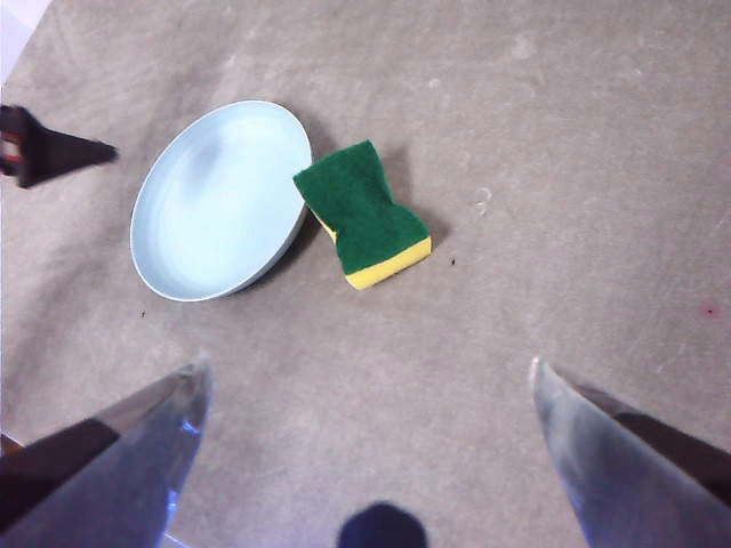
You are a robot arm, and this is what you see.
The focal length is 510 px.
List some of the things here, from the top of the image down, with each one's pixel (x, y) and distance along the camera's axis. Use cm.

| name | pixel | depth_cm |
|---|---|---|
| light blue oval plate | [222, 203] | 48.4 |
| green and yellow sponge | [375, 238] | 36.8 |

